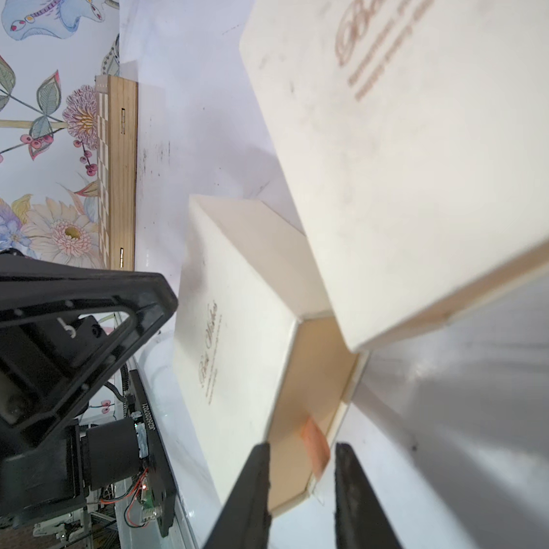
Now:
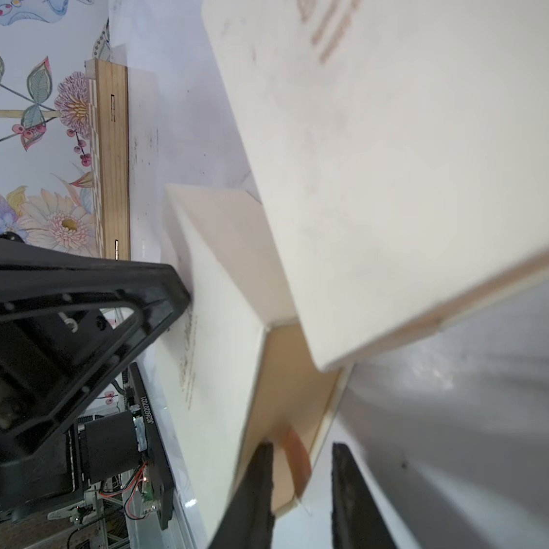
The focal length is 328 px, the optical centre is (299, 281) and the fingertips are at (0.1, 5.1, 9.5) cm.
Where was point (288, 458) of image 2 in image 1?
[306, 444]
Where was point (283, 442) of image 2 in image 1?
[301, 430]
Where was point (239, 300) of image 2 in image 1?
[270, 296]
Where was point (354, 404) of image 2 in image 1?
[367, 395]
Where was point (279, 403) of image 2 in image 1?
[300, 393]
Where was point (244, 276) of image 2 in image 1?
[274, 277]
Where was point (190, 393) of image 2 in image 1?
[211, 388]
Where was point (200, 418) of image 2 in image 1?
[221, 411]
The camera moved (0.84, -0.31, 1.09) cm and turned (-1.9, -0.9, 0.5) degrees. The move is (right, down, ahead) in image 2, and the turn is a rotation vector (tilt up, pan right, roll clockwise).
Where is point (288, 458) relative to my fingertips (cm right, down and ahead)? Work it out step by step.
Same point in image 1: (306, 444)
Lens distortion: small
Without the rotation = (306, 444) rotated by (1.9, 0.9, -0.5) degrees = (312, 431)
Disparity in y = 431 - 458 = -27 px
Pixels from centre = 431 - 281 = 150 px
Depth = (focal length * move down - pixels from centre * move ahead) / disparity = (328 * (-0.31) - 150 * 1.09) / (-27) = (-101.68 - 163.5) / (-27) = -265.18 / (-27) = 9.8 cm
Right of the camera ≈ -0.3 cm
Down from the camera ≈ 5.0 cm
Offset = (right, down, depth) - fingertips = (-0.3, 5.0, 9.8) - (0.1, 5.1, 9.5) = (-0.4, -0.1, 0.3) cm
Between the fingers? yes
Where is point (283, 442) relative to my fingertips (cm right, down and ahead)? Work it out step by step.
Same point in image 1: (301, 430)
Lens distortion: small
Without the rotation = (301, 430) rotated by (1.9, 0.9, -0.5) degrees = (307, 417)
Disparity in y = 417 - 442 = -25 px
Pixels from centre = 417 - 281 = 136 px
Depth = (focal length * move down - pixels from centre * move ahead) / disparity = (328 * (-0.31) - 136 * 1.09) / (-25) = (-101.68 - 148.24) / (-25) = -249.92 / (-25) = 10.0 cm
Right of the camera ≈ -0.5 cm
Down from the camera ≈ 4.6 cm
Offset = (right, down, depth) - fingertips = (-0.5, 4.6, 10.0) - (0.1, 5.1, 9.5) = (-0.6, -0.5, 0.5) cm
Between the fingers? maybe
